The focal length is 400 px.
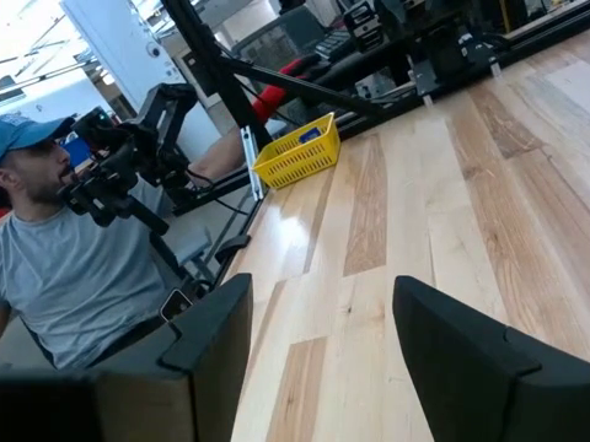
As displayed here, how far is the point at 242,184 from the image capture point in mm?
838

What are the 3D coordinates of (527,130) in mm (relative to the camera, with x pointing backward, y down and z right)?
(-443, -100, 256)

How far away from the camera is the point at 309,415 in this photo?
0.923 feet

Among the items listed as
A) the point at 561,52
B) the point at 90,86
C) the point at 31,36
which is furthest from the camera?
the point at 90,86

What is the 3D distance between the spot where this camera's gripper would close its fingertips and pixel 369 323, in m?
0.232

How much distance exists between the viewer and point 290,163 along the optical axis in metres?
0.673

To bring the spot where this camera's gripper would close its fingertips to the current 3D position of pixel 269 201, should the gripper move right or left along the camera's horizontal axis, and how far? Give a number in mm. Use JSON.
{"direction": "left", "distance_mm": 51}

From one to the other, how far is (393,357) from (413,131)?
410 mm

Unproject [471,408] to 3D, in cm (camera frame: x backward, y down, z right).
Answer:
(-7.0, 3.3, 3.1)

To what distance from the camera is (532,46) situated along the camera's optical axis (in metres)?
0.608

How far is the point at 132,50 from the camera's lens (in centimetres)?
338.2

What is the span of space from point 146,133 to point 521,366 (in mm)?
819

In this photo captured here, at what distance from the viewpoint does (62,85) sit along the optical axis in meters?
4.081

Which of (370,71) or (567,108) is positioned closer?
(567,108)

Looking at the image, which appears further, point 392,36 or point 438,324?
point 392,36

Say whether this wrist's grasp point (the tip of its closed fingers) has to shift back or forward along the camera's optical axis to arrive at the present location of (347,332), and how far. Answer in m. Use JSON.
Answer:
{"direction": "forward", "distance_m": 0.222}

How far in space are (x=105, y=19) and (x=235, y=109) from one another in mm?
3248

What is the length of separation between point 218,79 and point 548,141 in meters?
0.533

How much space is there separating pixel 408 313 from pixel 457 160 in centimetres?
41.7

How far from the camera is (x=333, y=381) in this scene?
0.969 ft

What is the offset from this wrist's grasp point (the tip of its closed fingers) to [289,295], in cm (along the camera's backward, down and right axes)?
(-30.8, 5.8, -1.4)

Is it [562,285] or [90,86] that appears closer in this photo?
[562,285]

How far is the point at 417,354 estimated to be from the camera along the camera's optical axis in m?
0.091

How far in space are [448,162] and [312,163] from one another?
0.808 feet

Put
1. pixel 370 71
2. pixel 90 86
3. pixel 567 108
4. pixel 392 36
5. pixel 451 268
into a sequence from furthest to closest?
pixel 90 86
pixel 370 71
pixel 392 36
pixel 567 108
pixel 451 268

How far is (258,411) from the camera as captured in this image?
0.307 m

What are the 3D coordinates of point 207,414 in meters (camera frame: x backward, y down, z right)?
(-0.067, 0.033, -0.015)
